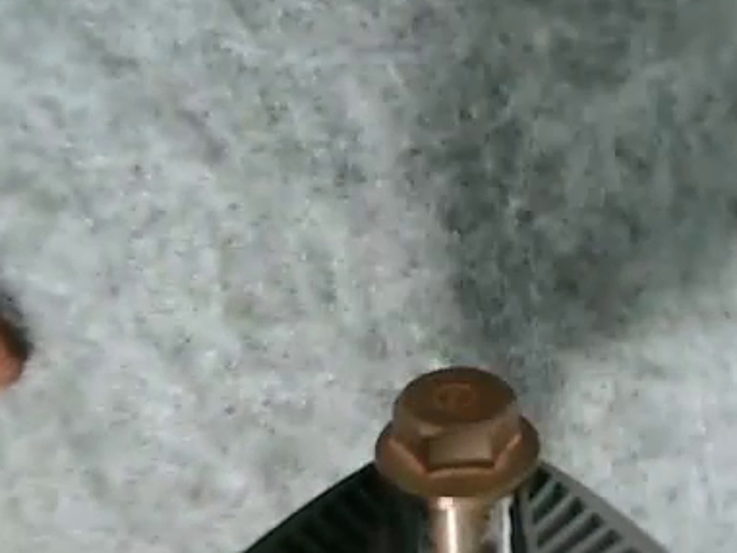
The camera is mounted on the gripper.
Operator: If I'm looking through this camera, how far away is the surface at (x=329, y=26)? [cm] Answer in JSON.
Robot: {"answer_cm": 11.2}
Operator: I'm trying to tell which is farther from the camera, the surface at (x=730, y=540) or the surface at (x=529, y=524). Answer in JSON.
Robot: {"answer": "surface at (x=730, y=540)"}
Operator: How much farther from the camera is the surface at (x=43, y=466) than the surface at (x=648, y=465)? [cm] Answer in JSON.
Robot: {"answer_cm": 2.1}
